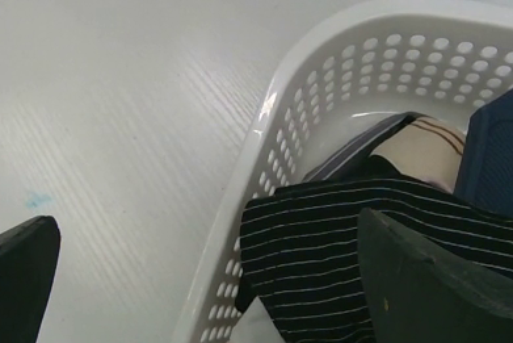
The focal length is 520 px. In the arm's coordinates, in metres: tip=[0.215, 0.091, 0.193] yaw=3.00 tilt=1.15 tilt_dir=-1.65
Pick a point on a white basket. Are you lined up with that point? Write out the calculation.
White basket: pixel (438, 57)
Where the gripper would land if it went straight down: (234, 250)
Offset right in the picture ≈ 0.105 m
Offset up in the picture ≈ 0.102 m
Picture right, in the arm's axes = (cos(yaw), sin(yaw)) = (cos(3.00), sin(3.00)) = (-0.990, 0.141)
Picture up, in the arm's axes = (-sin(yaw), cos(yaw)) = (-0.141, -0.990)
Move = offset right × picture right + offset up × picture up = 0.105 × (-0.990, 0.141) + 0.102 × (-0.141, -0.990) = (-0.118, -0.086) m
Goal = tip + move = (0.215, 0.091) + (-0.118, -0.086) = (0.097, 0.005) m
Length of the move = √((-0.118)² + (-0.086)²) = 0.146 m
Lined up (within 0.02 m)? 0.146 ≥ 0.02, so no
